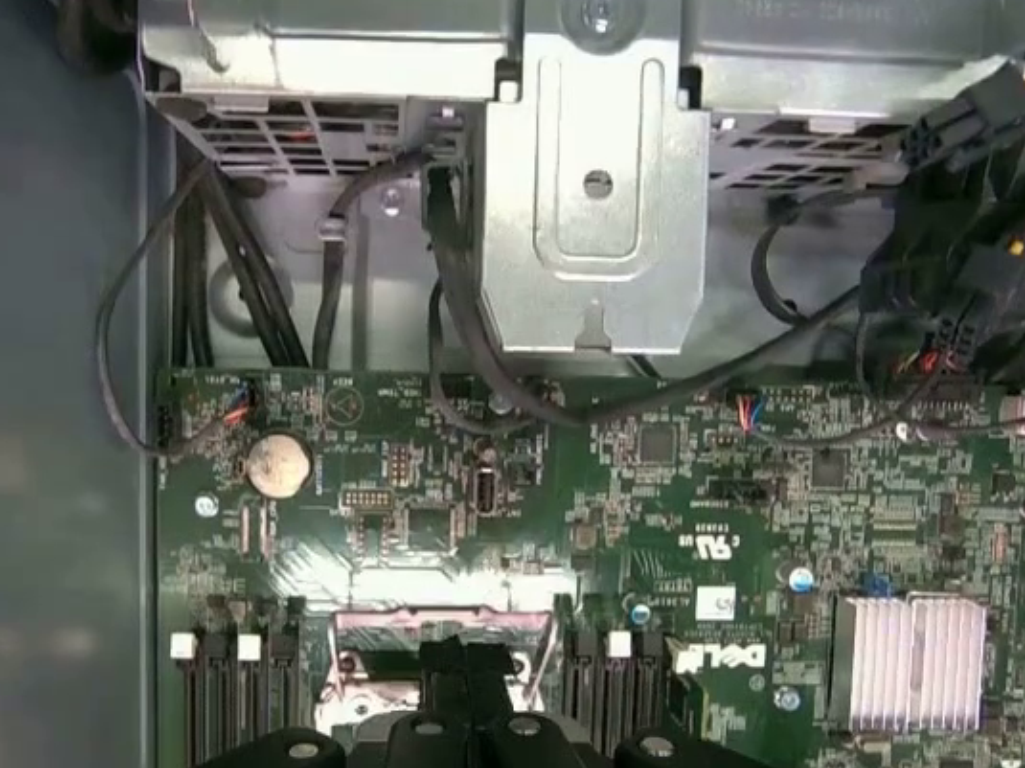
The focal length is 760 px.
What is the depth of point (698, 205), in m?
0.163
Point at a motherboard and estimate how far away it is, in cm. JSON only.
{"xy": [824, 608], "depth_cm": 25.6}
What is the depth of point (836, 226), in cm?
26.2
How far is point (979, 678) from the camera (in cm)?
25.0
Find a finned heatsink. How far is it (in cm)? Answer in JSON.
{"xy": [909, 655], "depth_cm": 24.9}
